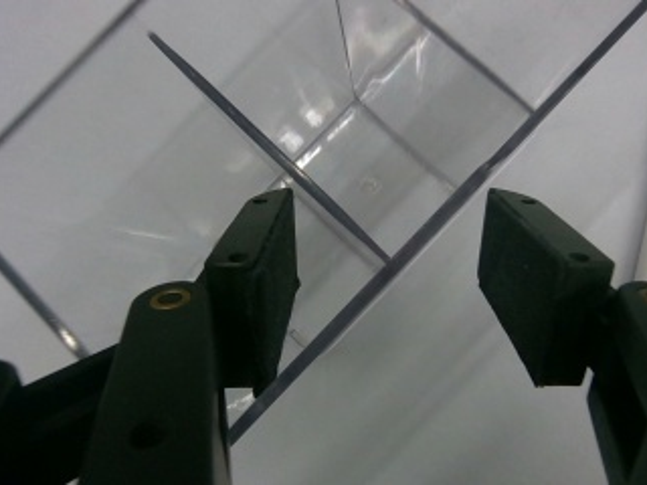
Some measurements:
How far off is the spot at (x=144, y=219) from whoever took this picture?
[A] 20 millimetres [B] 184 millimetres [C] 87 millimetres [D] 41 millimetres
B

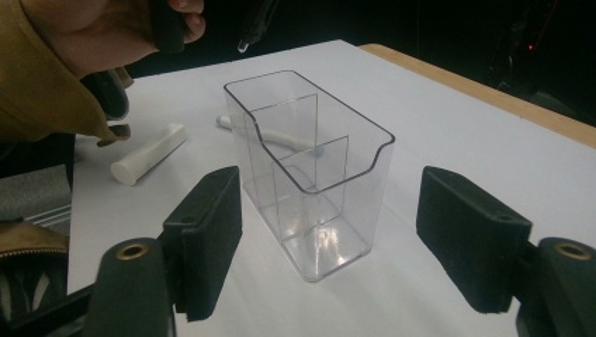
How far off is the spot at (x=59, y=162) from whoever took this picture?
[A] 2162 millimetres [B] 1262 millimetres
B

